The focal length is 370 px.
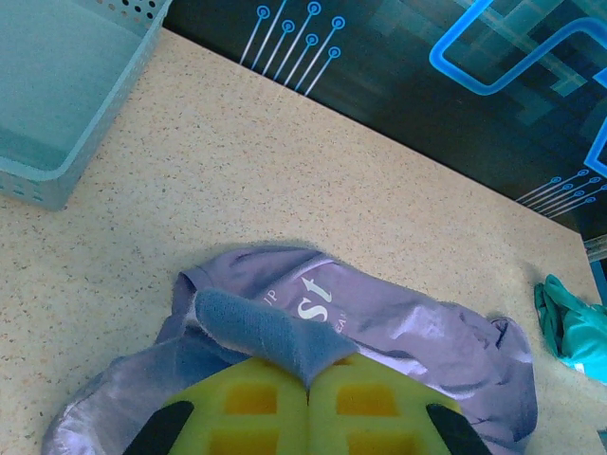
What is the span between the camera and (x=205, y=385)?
0.07 m

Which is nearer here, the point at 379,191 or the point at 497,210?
the point at 379,191

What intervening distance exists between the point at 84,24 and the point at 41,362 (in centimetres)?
38.3

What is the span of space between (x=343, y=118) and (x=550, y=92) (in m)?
0.31

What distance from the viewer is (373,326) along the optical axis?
0.42 meters

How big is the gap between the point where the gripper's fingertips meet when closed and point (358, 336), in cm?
33.6

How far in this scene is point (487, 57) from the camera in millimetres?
503

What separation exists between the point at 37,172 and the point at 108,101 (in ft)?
0.31

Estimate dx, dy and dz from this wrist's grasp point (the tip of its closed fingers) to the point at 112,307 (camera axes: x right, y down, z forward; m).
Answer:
(-0.177, 0.040, 0.243)

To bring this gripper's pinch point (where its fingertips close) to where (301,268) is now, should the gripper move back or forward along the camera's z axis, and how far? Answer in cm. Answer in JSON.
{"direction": "forward", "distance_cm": 30.6}

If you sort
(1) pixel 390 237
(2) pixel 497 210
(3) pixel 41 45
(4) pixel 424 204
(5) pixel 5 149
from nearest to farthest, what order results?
1. (5) pixel 5 149
2. (3) pixel 41 45
3. (1) pixel 390 237
4. (4) pixel 424 204
5. (2) pixel 497 210

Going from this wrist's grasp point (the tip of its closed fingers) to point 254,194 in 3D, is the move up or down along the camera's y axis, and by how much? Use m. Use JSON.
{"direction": "up", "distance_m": 0.074}

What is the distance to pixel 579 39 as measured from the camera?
470 mm

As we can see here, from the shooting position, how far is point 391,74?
540 mm

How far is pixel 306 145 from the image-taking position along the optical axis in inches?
21.27

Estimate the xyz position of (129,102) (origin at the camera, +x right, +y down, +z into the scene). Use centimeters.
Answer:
(-20.5, -14.6, 43.1)

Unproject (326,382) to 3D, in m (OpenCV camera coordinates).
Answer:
(0.004, 0.030, 0.070)

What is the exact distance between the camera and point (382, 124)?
2.049 feet

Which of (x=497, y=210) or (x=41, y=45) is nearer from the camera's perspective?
(x=41, y=45)

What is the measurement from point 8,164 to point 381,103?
0.49 m

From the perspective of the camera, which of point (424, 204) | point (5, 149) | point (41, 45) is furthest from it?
point (424, 204)

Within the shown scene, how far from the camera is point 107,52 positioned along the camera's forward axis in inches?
17.20

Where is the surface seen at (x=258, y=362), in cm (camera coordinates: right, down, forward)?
(-0.9, 2.9, 7.8)

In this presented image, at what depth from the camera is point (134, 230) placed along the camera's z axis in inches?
14.71

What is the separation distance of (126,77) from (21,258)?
0.20 meters

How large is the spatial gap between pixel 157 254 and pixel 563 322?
0.63 meters
